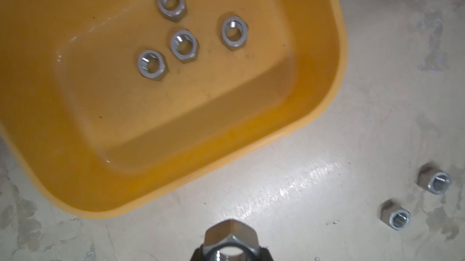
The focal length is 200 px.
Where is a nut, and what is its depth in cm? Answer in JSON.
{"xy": [231, 245], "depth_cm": 8.2}
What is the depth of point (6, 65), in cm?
14.1
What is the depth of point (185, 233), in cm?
22.1
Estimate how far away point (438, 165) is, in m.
0.223
